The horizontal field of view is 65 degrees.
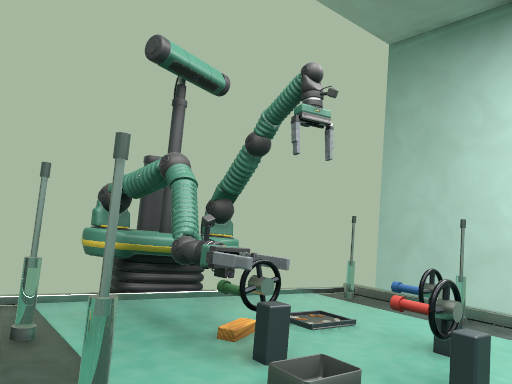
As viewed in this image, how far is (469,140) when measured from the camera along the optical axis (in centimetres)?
327.8

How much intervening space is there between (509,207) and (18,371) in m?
3.256

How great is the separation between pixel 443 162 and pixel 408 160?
0.329m

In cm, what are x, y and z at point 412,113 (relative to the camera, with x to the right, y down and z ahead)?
(143.7, -72.1, 371.4)

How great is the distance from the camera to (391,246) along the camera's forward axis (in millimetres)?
3708

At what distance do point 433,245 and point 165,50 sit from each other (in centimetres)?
287.0

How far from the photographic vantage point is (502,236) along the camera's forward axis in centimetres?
299.8

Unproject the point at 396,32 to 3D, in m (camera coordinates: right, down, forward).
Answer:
(1.310, -1.487, 3.772)

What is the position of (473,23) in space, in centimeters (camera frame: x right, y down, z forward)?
(181.4, -140.6, 337.6)

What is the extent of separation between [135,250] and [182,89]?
63.0cm

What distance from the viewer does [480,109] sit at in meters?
3.241

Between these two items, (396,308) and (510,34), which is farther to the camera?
(510,34)

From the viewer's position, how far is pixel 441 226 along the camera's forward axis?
336.8 centimetres

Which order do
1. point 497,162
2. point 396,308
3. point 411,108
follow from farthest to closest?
point 411,108 → point 497,162 → point 396,308

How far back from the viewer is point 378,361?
0.840 m

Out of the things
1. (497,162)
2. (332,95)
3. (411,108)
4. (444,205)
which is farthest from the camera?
(411,108)

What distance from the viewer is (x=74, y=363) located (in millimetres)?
686

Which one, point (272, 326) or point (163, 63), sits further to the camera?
point (163, 63)

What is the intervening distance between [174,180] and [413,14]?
10.436 ft

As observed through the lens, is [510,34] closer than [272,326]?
No

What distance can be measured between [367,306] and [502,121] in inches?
92.78

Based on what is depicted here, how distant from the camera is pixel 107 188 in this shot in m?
1.350

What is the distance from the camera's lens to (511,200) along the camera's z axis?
2982mm
